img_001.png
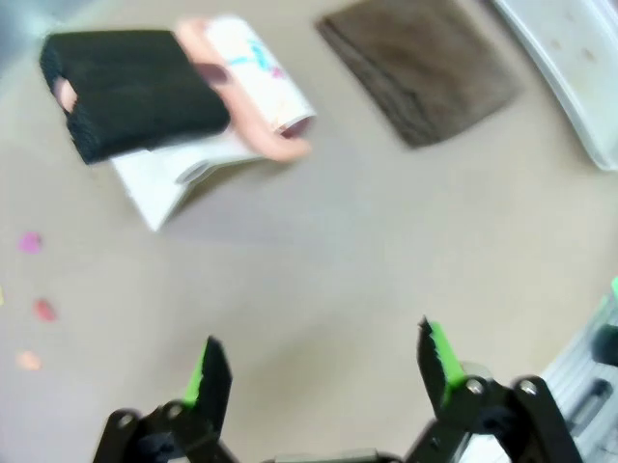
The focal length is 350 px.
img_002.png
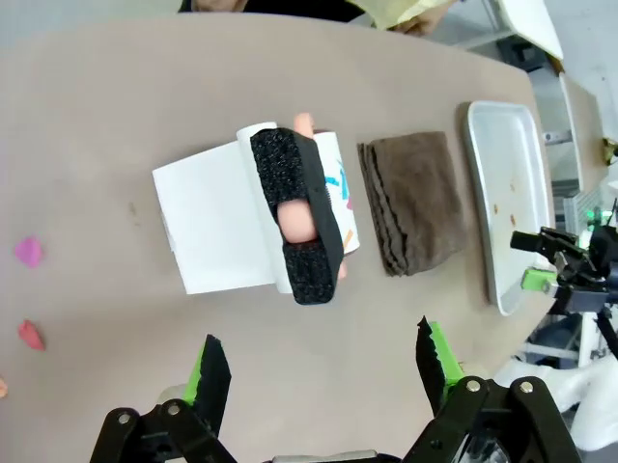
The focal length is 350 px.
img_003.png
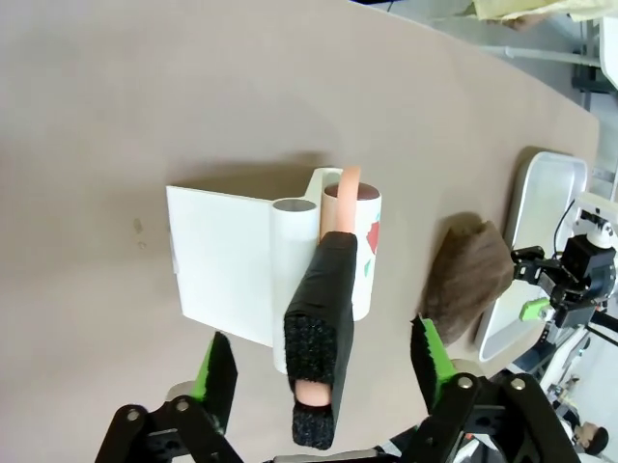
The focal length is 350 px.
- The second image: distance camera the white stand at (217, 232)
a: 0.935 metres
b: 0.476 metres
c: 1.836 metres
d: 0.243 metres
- d: 0.243 metres
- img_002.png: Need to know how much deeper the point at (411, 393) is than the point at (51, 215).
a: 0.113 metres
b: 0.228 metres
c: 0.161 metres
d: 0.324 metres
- b: 0.228 metres
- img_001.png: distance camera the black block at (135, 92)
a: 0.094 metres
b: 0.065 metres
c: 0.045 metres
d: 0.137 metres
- d: 0.137 metres
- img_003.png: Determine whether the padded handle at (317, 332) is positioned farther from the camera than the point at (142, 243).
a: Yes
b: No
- b: No
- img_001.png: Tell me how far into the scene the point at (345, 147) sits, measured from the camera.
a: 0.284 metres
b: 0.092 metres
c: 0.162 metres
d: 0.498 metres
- a: 0.284 metres
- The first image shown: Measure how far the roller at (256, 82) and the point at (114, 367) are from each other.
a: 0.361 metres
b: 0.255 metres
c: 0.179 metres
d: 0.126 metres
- b: 0.255 metres
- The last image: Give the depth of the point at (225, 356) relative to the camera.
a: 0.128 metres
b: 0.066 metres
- a: 0.128 metres
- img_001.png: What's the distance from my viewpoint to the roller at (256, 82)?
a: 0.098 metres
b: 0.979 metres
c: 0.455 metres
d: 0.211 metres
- d: 0.211 metres
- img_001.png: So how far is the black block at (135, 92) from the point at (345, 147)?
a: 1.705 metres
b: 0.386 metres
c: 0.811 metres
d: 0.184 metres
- d: 0.184 metres
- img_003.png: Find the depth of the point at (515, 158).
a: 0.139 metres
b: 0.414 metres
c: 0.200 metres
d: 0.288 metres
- b: 0.414 metres
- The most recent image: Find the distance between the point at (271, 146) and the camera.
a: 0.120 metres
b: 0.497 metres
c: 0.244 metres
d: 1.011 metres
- c: 0.244 metres
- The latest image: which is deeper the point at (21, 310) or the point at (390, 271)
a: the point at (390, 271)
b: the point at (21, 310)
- a: the point at (390, 271)
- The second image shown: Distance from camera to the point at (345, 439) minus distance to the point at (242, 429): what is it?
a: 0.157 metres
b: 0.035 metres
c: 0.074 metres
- c: 0.074 metres
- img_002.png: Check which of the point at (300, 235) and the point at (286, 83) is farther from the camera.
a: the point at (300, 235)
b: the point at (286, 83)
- b: the point at (286, 83)
